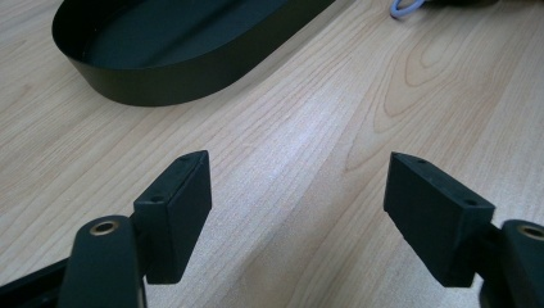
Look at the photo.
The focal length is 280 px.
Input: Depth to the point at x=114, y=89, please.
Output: Roughly 17.3 cm.
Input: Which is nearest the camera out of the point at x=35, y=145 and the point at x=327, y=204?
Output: The point at x=327, y=204.
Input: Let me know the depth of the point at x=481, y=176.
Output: Roughly 13.6 cm.
